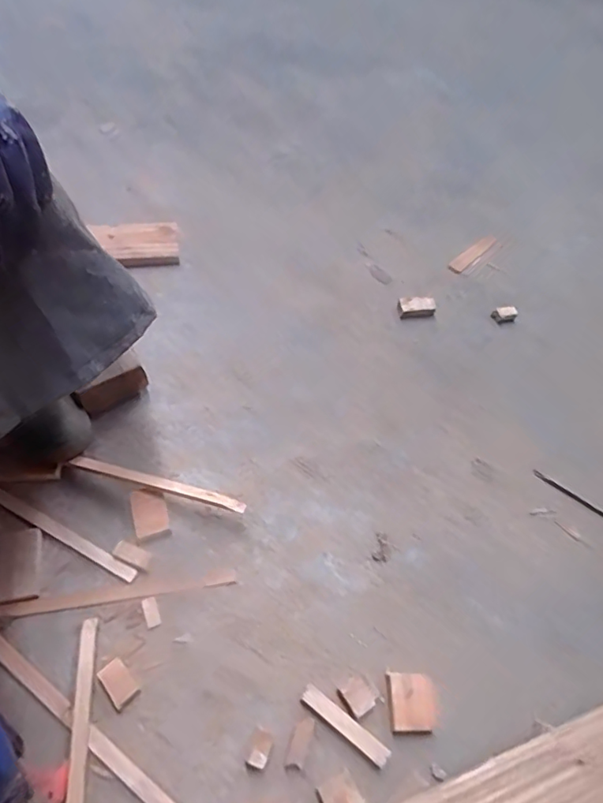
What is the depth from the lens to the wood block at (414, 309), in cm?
90.2
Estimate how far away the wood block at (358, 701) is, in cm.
58.3
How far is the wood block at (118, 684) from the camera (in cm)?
57.2
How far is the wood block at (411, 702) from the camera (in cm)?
58.0
